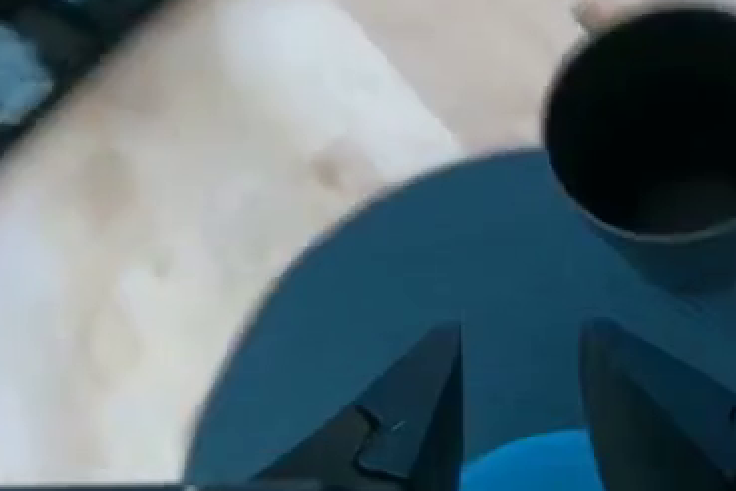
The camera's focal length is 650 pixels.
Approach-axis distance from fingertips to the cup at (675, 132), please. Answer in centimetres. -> 17.4
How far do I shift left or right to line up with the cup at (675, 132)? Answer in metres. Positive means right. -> 0.082
